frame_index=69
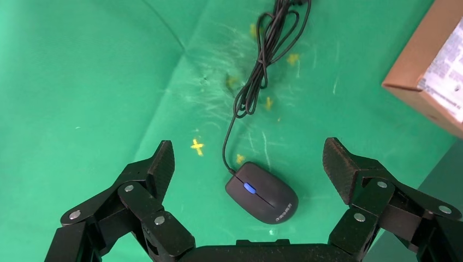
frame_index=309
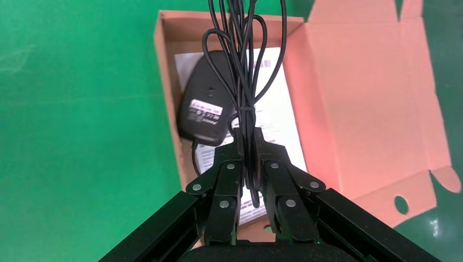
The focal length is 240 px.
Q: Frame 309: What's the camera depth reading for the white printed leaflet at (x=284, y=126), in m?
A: About 0.320 metres.
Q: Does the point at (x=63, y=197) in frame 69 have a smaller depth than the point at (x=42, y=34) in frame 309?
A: No.
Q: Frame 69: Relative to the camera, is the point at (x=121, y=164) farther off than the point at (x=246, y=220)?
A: No.
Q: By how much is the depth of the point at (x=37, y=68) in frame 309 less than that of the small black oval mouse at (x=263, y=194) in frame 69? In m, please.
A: 0.083 metres.
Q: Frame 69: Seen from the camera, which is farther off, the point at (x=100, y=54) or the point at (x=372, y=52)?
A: The point at (x=372, y=52).
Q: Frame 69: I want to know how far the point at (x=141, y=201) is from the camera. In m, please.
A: About 0.092 metres.
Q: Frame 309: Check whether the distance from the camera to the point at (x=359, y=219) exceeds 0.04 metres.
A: Yes.
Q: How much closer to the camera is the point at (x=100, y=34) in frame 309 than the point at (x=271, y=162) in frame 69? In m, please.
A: 0.069 metres.
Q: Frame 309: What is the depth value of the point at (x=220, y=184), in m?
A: About 0.103 metres.
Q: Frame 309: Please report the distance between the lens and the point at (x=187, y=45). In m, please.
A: About 0.276 metres.
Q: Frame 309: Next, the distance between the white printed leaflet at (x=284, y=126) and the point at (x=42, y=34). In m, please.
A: About 0.283 metres.
